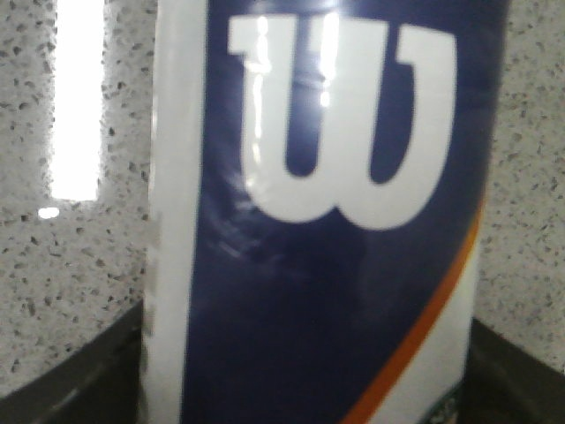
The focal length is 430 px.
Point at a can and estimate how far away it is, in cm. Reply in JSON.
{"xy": [322, 127], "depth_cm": 6.6}
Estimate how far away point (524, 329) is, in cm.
16.5
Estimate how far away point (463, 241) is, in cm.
6.9
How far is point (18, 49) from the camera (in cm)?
11.8
